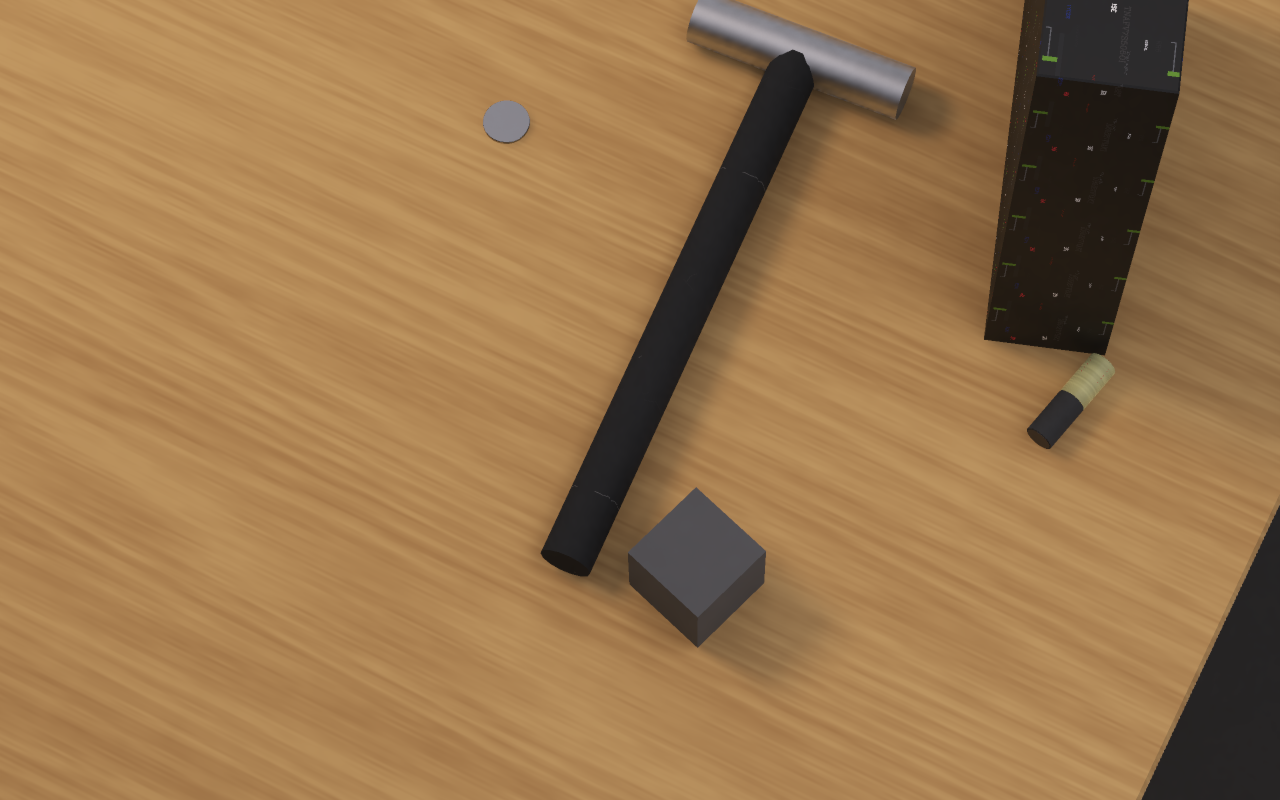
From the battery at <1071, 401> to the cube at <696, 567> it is 20 cm.
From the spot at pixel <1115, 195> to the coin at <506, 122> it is 34 cm.
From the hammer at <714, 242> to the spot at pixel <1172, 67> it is 31 cm.
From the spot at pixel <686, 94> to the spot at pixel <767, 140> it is 6 cm.
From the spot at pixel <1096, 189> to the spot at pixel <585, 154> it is 30 cm.
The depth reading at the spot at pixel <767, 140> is 167 cm.
